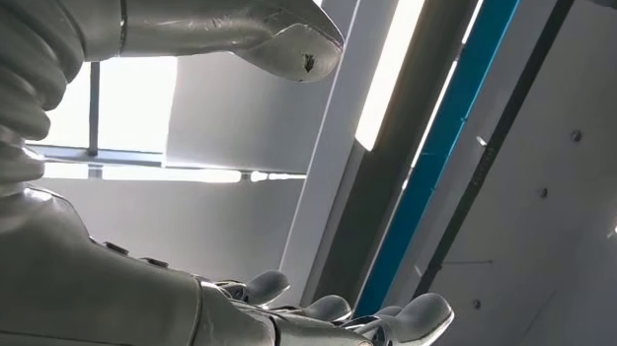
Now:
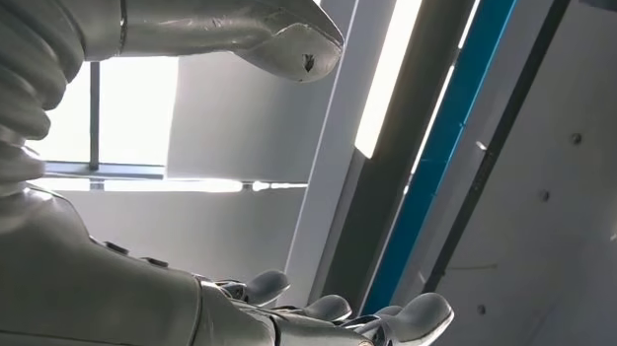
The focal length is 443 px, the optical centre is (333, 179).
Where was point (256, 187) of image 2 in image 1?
[254, 178]
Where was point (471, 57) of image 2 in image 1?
[474, 54]
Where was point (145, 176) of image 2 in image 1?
[143, 163]
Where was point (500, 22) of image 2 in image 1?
[503, 18]
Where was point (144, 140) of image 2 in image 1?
[143, 129]
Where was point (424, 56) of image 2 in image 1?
[426, 50]
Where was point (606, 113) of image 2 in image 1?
[607, 112]
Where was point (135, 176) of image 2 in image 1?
[134, 164]
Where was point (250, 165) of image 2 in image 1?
[249, 153]
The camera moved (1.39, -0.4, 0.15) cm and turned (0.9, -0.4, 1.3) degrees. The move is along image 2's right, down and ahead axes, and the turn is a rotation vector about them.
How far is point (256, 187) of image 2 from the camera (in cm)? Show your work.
Same point in image 1: (254, 178)
Lens distortion: small
Corrected for the turn = (254, 178) rotated by (-0.9, 0.4, -1.3) degrees = (257, 187)
Parallax in x = 257 − 256 = 1 px, too small to triangulate
Depth by eye ≈ 282.3 cm
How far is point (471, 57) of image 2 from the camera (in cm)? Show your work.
Same point in image 1: (474, 54)
Lens distortion: small
Corrected for the turn = (474, 54) rotated by (-0.9, 0.4, -1.3) degrees = (474, 58)
Parallax in x = 474 − 471 = 3 px, too small to triangulate
Depth by eye ≈ 242.6 cm
